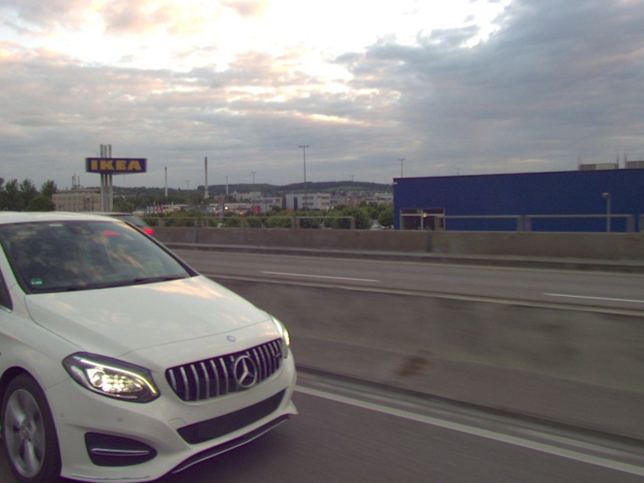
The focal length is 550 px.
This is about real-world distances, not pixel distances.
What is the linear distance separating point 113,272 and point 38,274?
711 millimetres

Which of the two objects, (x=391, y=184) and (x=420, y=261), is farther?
(x=391, y=184)

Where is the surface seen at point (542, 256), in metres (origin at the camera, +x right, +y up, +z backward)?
(5.15, -0.31, -13.91)

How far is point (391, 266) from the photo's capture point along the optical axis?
47.0ft

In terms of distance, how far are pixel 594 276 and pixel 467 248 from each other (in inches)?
140

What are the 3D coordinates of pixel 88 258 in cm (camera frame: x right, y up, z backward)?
(-225, -17, -506)

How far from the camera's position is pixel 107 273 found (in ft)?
15.9

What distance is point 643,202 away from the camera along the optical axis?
1820 inches

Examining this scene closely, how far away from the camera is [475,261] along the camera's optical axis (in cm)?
1417

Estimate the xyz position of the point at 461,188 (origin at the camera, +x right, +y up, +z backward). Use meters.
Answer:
(12.54, 4.81, -52.30)

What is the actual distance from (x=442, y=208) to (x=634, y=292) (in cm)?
4413

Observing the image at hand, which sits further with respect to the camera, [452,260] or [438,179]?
[438,179]

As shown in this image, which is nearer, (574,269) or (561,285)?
(561,285)

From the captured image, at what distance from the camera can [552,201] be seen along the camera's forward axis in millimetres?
49072

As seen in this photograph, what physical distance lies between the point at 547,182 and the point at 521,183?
1.96 metres

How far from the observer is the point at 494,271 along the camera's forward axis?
12.8 metres

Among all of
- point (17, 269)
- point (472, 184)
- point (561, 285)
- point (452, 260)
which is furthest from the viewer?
point (472, 184)

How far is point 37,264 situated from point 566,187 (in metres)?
49.4

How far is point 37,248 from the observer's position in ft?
18.7

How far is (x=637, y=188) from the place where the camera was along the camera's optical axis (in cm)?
4633

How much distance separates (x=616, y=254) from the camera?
13157 millimetres

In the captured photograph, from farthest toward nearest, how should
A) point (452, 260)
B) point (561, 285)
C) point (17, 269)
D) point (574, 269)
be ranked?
1. point (452, 260)
2. point (574, 269)
3. point (561, 285)
4. point (17, 269)

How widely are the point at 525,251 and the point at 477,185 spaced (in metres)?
38.9
